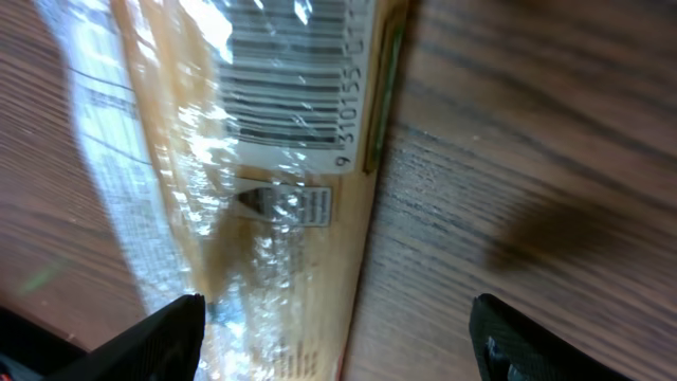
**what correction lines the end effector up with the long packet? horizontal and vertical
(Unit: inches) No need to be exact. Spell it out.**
left by one inch, up by two inches

